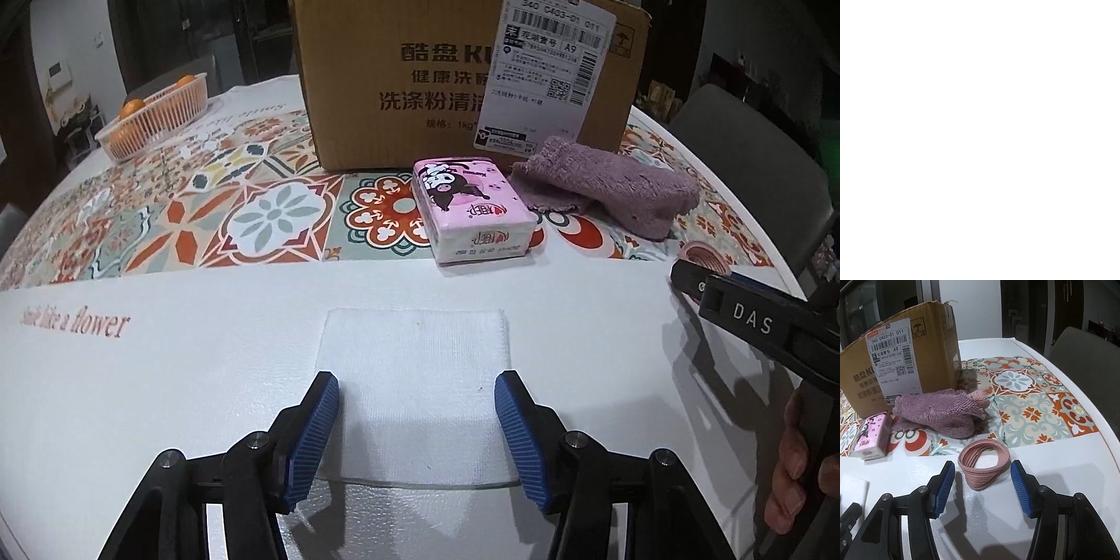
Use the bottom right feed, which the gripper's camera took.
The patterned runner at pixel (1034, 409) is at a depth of 18.2 centimeters.
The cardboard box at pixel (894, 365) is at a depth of 13.9 centimeters.
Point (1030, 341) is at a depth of 273.9 centimeters.
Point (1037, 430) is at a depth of 15.4 centimeters.
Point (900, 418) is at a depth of 18.2 centimeters.
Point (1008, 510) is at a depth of 9.5 centimeters.
